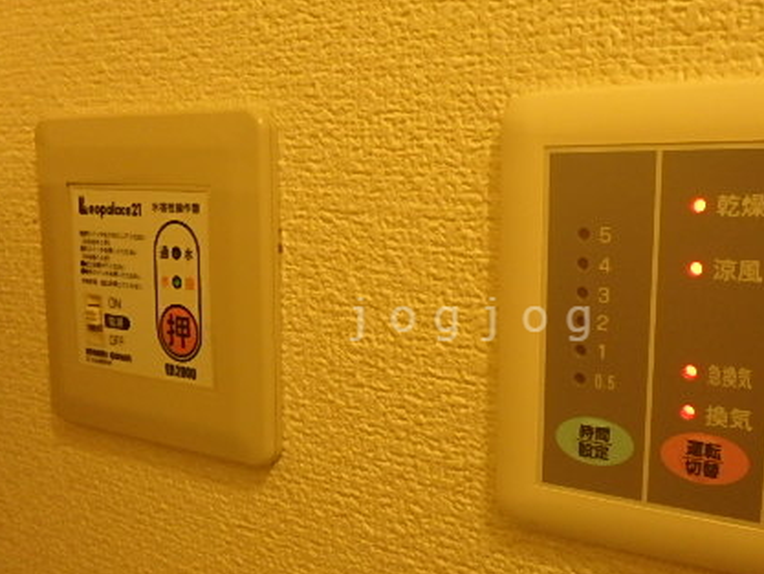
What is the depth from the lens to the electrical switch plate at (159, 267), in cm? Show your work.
Edges: (181, 111), (178, 450)
True size parallel to the image plane ~ 12.7 cm
Size in the image = sqrt((181 - 178)**2 + (450 - 111)**2) = 339 px
Focal length ~ 710 px
Depth = focal length * true size / size in the image = 710 * 12.7 / 339 = 26.6 cm
